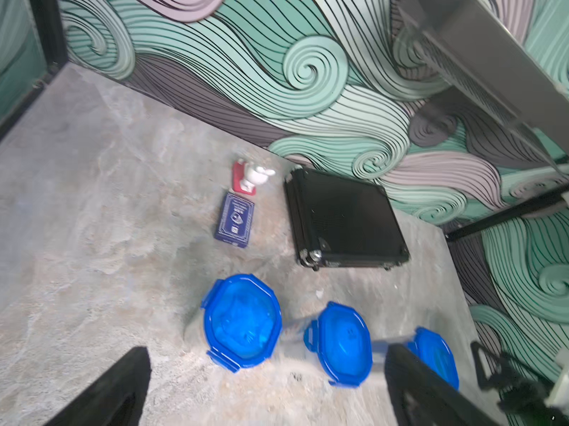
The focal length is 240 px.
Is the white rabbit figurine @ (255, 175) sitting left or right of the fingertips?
Left
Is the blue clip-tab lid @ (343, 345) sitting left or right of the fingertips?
Right
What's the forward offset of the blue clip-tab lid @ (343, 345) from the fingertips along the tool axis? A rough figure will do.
0.13 m
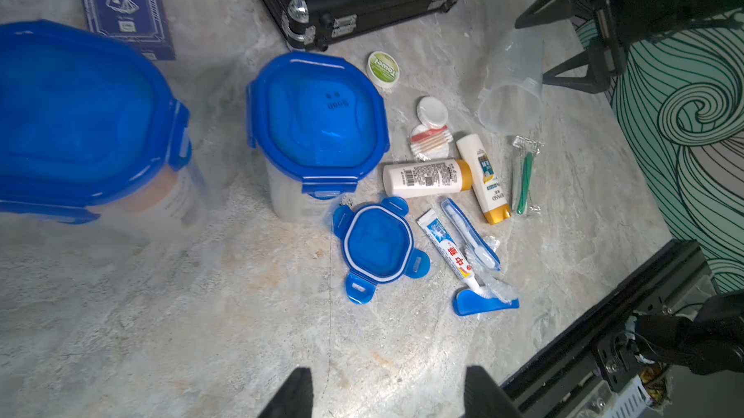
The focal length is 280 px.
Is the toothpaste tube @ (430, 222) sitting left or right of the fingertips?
Right
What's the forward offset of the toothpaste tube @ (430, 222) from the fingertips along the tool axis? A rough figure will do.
0.25 m
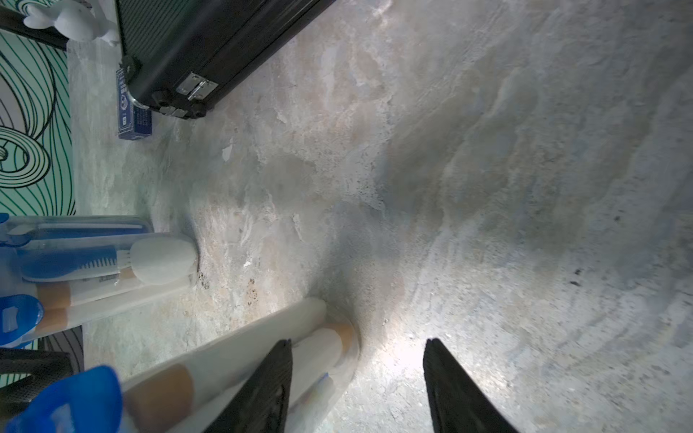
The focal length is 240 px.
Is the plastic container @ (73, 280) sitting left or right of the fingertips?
Left
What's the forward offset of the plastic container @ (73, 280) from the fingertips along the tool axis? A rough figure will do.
0.09 m
